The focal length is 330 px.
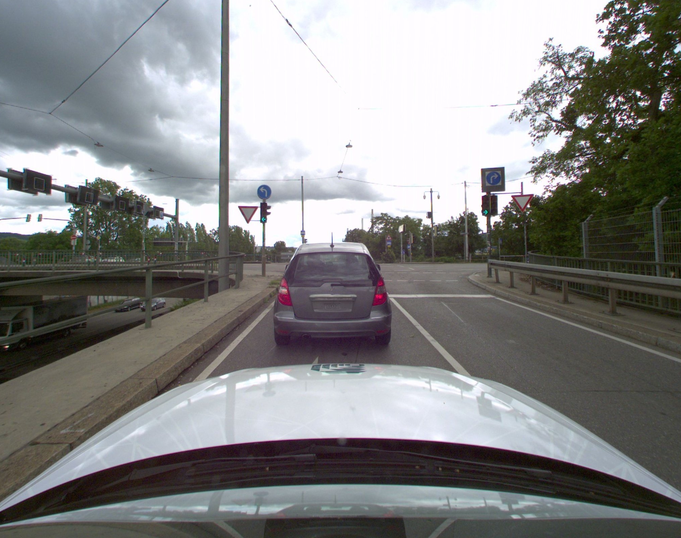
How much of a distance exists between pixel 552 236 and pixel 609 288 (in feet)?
26.9

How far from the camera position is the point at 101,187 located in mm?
71982

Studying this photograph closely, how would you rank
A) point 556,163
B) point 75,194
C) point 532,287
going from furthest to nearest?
point 75,194
point 556,163
point 532,287

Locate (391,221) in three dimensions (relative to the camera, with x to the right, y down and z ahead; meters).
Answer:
(11.12, -10.49, 70.99)

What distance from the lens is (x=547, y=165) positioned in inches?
708

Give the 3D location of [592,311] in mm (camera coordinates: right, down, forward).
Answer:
(5049, 817, 6790)

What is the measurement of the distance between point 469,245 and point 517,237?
7508 millimetres

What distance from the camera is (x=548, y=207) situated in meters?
13.6

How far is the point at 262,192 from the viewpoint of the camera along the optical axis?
44.7 ft

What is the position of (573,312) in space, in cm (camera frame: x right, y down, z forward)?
(468, 84, 679)

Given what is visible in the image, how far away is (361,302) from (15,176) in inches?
987

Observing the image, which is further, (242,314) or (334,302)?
(242,314)

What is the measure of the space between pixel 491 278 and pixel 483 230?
3860 centimetres

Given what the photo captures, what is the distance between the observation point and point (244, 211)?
44.1 ft

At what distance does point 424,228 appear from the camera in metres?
55.8

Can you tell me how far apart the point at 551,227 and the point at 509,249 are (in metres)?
33.5

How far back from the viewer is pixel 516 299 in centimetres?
886

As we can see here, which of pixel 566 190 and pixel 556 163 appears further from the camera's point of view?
pixel 556 163

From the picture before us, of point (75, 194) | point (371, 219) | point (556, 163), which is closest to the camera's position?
point (556, 163)

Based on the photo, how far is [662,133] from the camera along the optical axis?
8.54 meters

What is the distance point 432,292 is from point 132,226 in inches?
3164

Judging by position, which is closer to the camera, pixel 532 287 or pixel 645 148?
pixel 645 148

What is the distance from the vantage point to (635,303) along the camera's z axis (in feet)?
22.6
